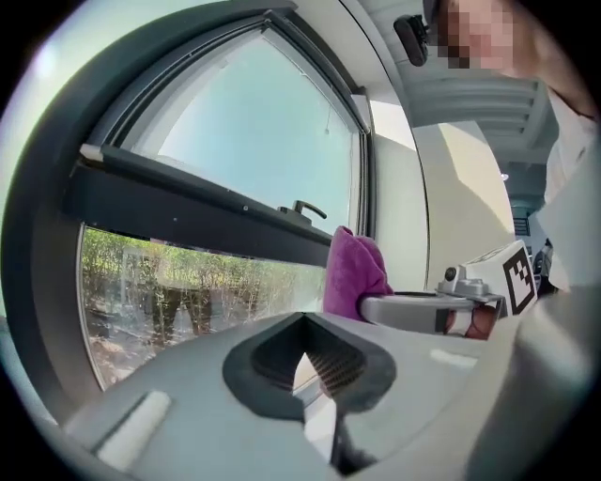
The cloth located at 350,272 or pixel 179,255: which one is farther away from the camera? pixel 179,255
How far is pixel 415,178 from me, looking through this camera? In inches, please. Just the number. 21.8
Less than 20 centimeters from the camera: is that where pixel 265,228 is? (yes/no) no
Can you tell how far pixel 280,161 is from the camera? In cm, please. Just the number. 39.2
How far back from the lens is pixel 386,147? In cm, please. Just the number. 66.3
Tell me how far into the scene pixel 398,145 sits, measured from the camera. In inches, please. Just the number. 24.3
